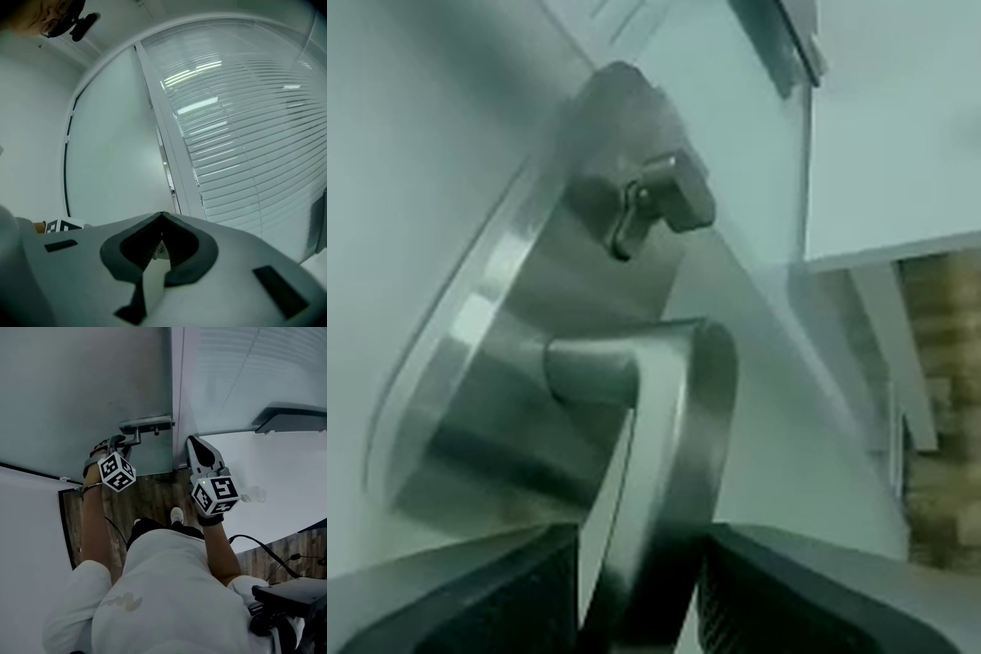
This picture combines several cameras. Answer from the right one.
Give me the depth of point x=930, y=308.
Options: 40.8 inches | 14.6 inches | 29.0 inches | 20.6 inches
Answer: 40.8 inches
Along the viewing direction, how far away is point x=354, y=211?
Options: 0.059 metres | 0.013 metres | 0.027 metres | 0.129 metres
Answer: 0.129 metres
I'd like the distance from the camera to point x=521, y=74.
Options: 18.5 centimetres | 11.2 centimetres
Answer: 18.5 centimetres
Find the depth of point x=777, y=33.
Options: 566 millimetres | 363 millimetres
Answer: 566 millimetres
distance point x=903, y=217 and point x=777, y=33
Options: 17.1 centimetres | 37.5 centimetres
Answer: 37.5 centimetres
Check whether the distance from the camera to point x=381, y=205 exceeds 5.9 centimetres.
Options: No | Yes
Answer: Yes
